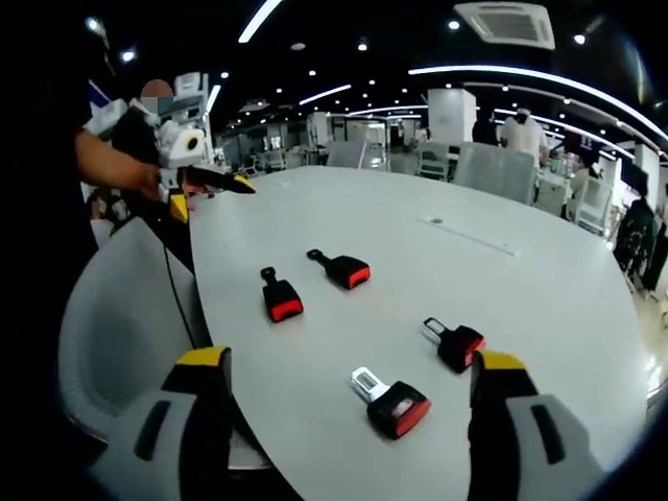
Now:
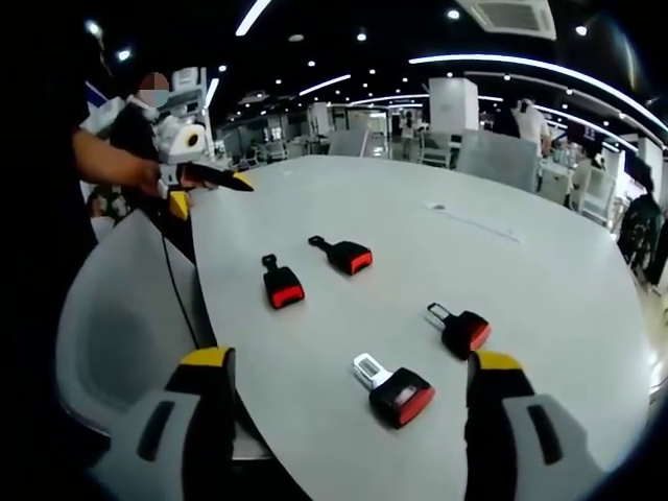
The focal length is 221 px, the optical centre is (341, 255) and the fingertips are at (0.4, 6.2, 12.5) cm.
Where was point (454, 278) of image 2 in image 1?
[450, 292]
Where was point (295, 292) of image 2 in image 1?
[294, 306]
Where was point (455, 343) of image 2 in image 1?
[451, 357]
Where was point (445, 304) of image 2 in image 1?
[441, 319]
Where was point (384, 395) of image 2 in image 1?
[381, 407]
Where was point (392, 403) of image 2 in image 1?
[389, 415]
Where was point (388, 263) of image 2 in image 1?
[386, 277]
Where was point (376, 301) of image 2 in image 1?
[373, 315]
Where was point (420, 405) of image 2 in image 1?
[416, 417]
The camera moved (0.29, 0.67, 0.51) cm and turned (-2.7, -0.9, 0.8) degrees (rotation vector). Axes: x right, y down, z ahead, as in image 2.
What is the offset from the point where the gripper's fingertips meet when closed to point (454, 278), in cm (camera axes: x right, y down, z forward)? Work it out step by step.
Match in image 1: (450, 292)
Lens distortion: small
Corrected for the turn = (450, 292) rotated by (2.7, 0.9, -0.8) degrees = (454, 280)
Shift in y = 280 - 278 = 2 px, too small to triangulate
Depth by eye ≈ 32.5 cm
Right of the camera ≈ 18.4 cm
Down from the camera ≈ 3.7 cm
Offset = (right, down, depth) - fingertips = (18.4, 3.7, 32.5) - (0.4, 6.2, 12.5) = (18.0, -2.5, 20.0) cm
If I closed now, would that point be between the fingertips? no
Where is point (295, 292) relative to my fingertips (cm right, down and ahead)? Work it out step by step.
Match in image 1: (294, 306)
Lens distortion: small
Corrected for the turn = (294, 306) rotated by (2.7, 0.9, -0.8) degrees = (299, 296)
Shift in x = 299 - 295 = 4 px, too small to triangulate
Depth by eye ≈ 30.1 cm
Right of the camera ≈ -6.4 cm
Down from the camera ≈ 5.2 cm
Offset = (right, down, depth) - fingertips = (-6.4, 5.2, 30.1) - (0.4, 6.2, 12.5) = (-6.8, -1.0, 17.6) cm
If I closed now, would that point be between the fingertips? no
